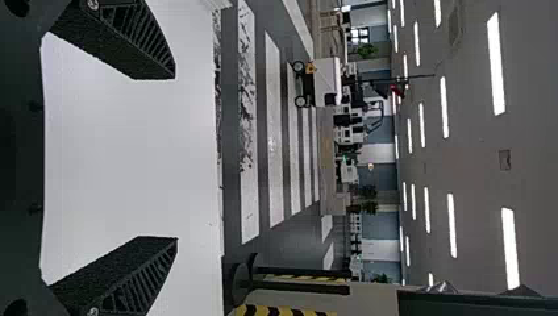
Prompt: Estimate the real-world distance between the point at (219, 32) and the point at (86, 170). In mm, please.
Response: 2145 millimetres

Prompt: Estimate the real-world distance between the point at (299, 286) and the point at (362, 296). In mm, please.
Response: 652 millimetres

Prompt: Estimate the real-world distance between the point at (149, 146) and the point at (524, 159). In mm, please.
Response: 3814 millimetres

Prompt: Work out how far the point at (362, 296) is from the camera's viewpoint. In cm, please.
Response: 240.5 centimetres

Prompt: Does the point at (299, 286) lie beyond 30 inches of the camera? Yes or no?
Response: Yes

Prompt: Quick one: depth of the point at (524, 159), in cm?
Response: 303.0 centimetres

